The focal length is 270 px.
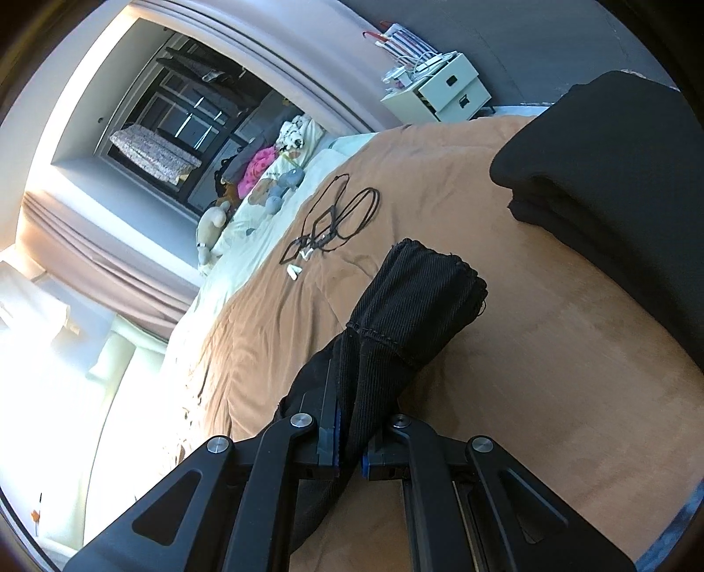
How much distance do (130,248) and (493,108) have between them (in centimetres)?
245.5

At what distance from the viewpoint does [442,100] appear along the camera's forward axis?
39.56 inches

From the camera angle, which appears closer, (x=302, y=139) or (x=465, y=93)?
(x=465, y=93)

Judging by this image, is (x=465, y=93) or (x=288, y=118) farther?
(x=288, y=118)

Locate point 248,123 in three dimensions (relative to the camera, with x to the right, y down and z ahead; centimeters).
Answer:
(-92.9, -158.3, 200.8)

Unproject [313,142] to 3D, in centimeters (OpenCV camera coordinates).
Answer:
(-21.5, -90.8, 142.1)

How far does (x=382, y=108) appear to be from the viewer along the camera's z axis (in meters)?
1.312

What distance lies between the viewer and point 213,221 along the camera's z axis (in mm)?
1542

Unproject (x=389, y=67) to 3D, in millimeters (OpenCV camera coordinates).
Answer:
(234, -1352, 1164)

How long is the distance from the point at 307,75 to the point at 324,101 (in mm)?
203

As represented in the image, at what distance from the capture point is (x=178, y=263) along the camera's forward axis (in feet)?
5.170

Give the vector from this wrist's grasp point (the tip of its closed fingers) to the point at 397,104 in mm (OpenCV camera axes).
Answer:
(262, -1079, 1061)

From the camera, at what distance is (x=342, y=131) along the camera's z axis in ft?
4.463

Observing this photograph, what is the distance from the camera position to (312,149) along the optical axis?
1.432 meters

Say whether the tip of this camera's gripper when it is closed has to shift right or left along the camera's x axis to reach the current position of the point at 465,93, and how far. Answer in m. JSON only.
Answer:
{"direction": "right", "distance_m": 0.591}

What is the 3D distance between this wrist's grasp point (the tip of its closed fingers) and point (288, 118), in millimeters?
1855

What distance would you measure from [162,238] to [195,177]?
2.982ft

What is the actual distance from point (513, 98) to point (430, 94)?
49.7cm

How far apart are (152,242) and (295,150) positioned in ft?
3.682

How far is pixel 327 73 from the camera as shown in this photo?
114.5cm

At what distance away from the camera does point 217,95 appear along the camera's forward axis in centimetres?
132.8

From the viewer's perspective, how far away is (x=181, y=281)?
161.0 centimetres

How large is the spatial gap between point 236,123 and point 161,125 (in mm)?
793
